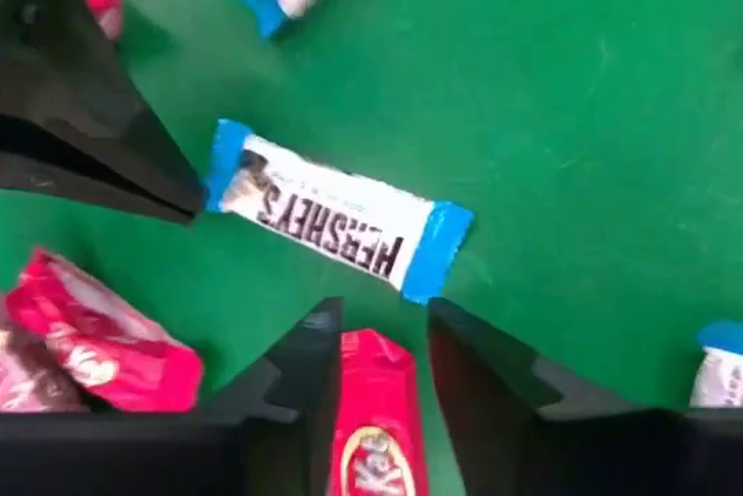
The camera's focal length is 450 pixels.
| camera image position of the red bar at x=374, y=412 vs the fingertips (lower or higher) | Lower. |
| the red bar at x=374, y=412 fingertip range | 1.6 inches. |
